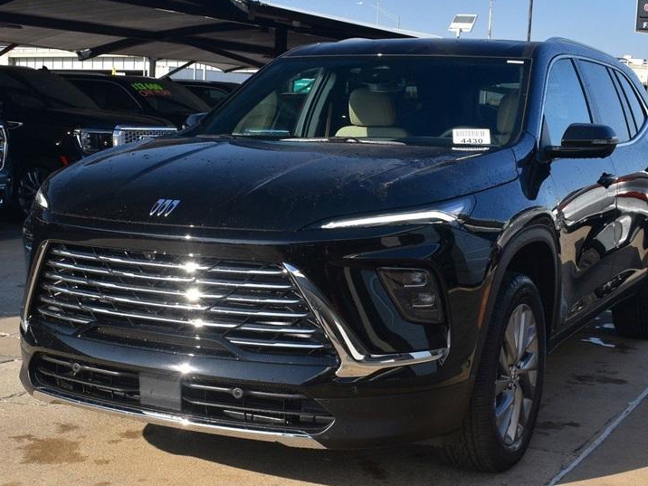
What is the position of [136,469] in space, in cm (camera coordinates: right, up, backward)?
(-78, -94, -449)

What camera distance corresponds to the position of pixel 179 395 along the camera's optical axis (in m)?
3.92

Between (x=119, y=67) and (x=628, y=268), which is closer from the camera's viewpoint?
(x=628, y=268)

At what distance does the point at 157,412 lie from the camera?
13.2 feet

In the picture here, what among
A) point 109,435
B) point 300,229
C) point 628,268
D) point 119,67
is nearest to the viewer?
point 300,229

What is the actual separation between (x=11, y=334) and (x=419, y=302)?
12.4 feet

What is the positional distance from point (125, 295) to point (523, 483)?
184cm

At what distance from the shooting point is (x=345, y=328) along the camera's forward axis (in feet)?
12.5

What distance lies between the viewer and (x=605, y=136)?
5.08 meters

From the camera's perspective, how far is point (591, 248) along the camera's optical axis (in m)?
5.63

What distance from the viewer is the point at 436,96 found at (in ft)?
17.3

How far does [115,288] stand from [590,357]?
3850mm

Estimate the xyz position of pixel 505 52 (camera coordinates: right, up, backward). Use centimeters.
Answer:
(92, 96, -546)

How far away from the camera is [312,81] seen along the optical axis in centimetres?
570

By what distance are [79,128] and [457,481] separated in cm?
931

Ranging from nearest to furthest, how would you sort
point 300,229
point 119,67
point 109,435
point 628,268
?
1. point 300,229
2. point 109,435
3. point 628,268
4. point 119,67

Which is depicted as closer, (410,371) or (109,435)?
(410,371)

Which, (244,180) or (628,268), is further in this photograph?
(628,268)

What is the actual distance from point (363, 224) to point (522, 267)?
1195 mm

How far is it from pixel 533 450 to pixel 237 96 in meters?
2.42

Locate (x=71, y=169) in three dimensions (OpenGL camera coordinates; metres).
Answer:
(-1.09, 0.32, -4.66)

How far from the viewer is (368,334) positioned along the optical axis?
3.82 metres

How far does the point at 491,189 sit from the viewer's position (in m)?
4.41
